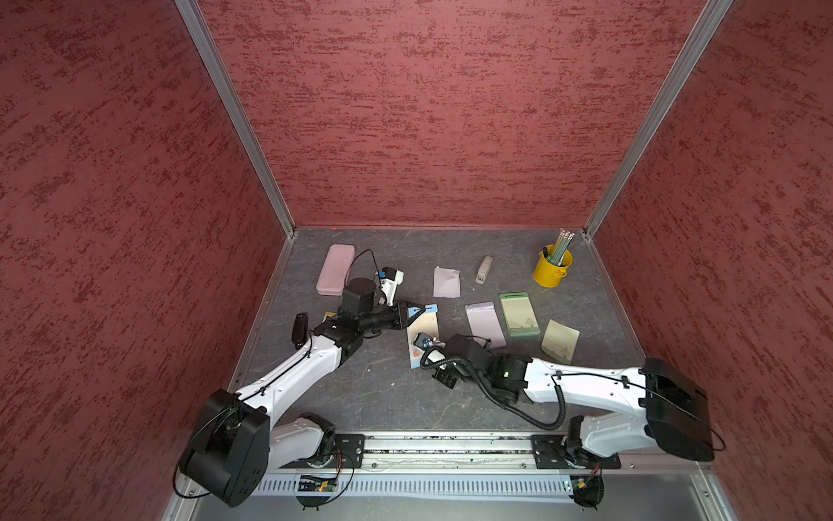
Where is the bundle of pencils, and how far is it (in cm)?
(564, 238), 97.9 cm
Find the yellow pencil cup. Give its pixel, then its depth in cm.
(547, 274), 101.8 cm
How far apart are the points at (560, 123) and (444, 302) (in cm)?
65.0
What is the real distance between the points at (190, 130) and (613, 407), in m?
1.03
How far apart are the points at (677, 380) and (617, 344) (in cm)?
54.0
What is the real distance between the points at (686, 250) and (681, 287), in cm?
10.0
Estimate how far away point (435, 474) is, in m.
0.73
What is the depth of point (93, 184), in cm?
52.9
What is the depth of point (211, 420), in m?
0.40
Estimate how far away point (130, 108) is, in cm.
59.5
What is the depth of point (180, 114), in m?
0.71
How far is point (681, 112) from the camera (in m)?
0.84
